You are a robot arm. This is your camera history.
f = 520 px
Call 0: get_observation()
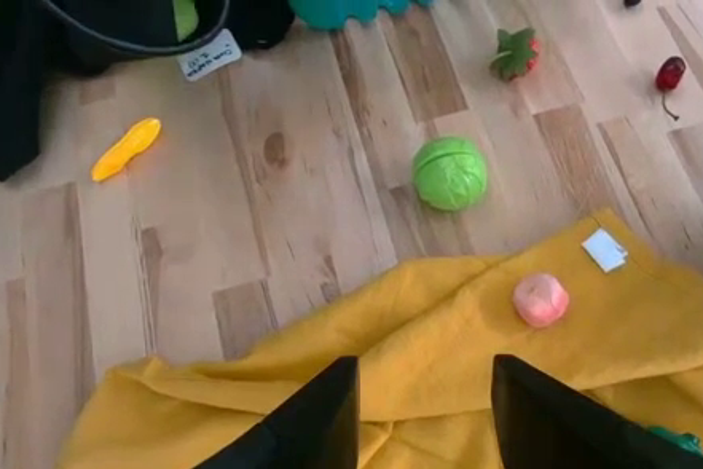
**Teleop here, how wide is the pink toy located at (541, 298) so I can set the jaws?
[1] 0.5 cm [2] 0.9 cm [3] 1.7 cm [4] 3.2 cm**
4

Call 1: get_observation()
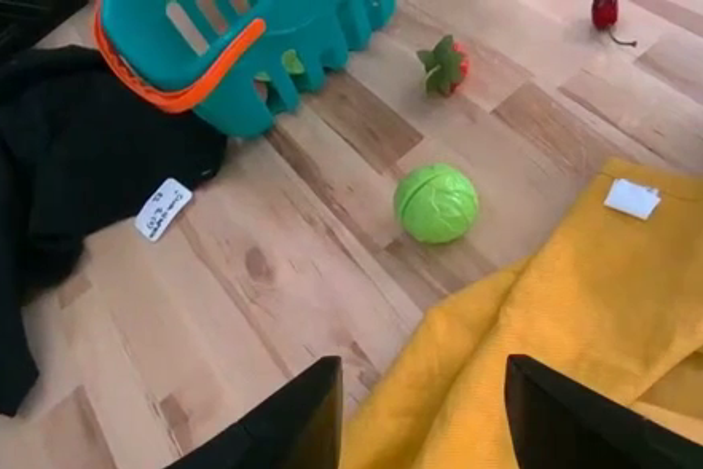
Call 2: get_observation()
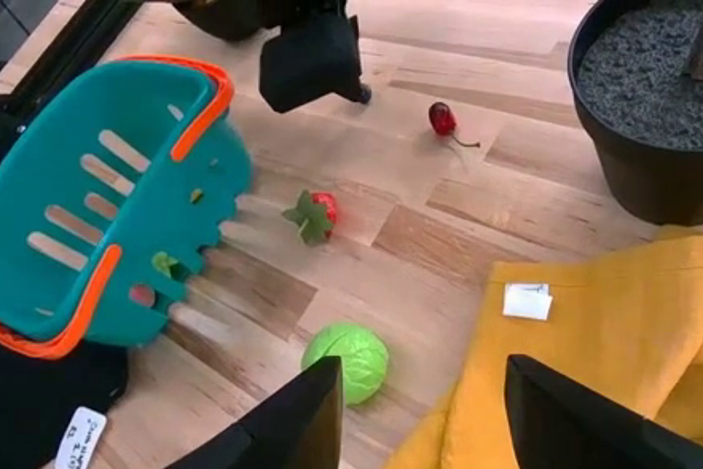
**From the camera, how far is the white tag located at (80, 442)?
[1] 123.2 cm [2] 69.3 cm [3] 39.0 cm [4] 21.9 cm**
3

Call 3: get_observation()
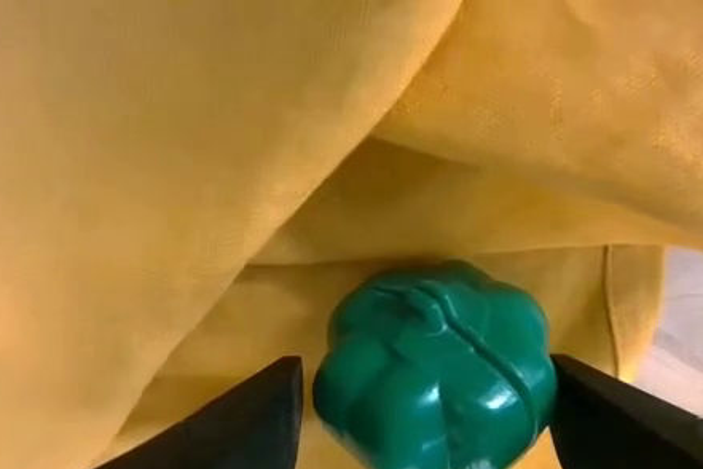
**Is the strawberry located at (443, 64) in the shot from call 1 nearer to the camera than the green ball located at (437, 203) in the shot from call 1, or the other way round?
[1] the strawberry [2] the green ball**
2

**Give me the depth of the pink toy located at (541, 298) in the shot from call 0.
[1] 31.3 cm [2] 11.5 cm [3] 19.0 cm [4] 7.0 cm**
1

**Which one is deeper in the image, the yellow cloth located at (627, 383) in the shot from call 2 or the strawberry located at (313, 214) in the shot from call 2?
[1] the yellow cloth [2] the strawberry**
2

